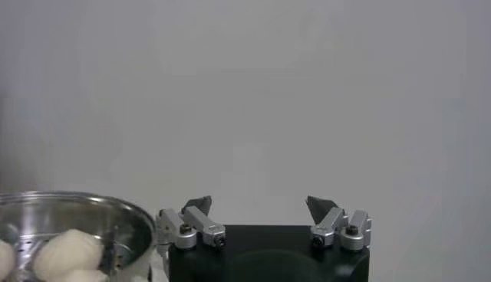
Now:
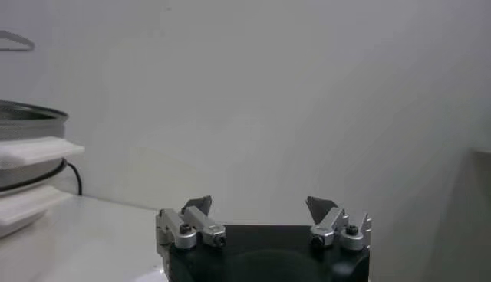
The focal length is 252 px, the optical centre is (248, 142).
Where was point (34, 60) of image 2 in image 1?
[150, 138]
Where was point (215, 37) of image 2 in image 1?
[323, 123]
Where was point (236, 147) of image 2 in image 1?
hidden
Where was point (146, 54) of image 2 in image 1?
[246, 138]
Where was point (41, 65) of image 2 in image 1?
[154, 143]
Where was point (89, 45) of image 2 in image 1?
[193, 127]
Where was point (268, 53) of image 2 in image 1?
[395, 144]
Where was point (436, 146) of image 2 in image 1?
out of view
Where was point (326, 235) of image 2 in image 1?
on the gripper
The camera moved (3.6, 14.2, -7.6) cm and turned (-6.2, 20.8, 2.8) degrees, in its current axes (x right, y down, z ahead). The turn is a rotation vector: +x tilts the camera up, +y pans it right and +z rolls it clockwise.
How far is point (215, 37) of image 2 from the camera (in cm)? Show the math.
Match in image 1: (323, 123)
Lens distortion: small
Without the rotation = (323, 123) rotated by (6.2, -20.8, -2.8) degrees = (228, 95)
Parallax in y = 95 − 37 = 58 px
Pixels from centre = 95 − 142 = -47 px
Depth = (focal length × move down − pixels from centre × move ahead) ÷ parallax = (252 × 14.2 − (-47) × (-7.6)) ÷ 58 = (3578.4 − 357.2) ÷ 58 = 3221.2 ÷ 58 = 55.5 cm
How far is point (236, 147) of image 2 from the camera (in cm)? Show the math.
Match in image 1: hidden, so can't triangulate
Depth ≈ 58.0 cm
